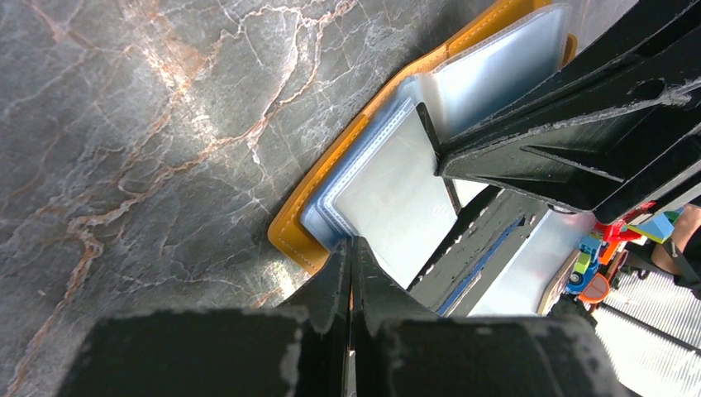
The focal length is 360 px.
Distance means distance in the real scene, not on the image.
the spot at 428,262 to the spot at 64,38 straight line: 207 millimetres.
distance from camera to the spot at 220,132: 99 millimetres.
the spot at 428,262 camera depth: 233 millimetres.
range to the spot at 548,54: 169 millimetres.
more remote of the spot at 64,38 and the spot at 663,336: The spot at 663,336.
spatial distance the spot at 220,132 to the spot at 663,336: 4410 millimetres.
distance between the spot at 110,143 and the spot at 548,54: 181 millimetres.
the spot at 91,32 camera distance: 72 millimetres.
